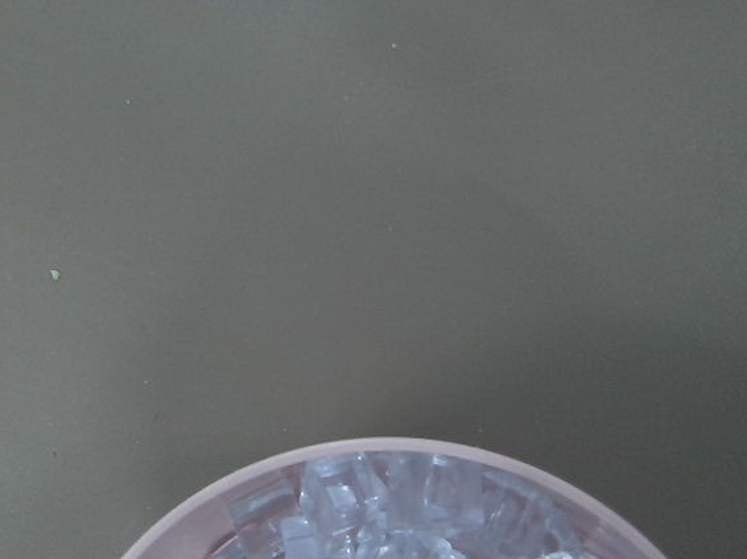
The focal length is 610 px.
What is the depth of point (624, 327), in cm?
25.9
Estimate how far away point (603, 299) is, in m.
0.259
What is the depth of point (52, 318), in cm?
26.8
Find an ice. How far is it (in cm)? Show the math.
Position in the image: (258, 513)
Opposite edges: (257, 489), (279, 556)
Apparent size = √((279 - 257)² + (556 - 489)²) = 71 px
Real size ≈ 2.4 cm
Distance from the camera = focal length × real size / apparent size = 610 × 2.4 / 71 = 20.6 cm
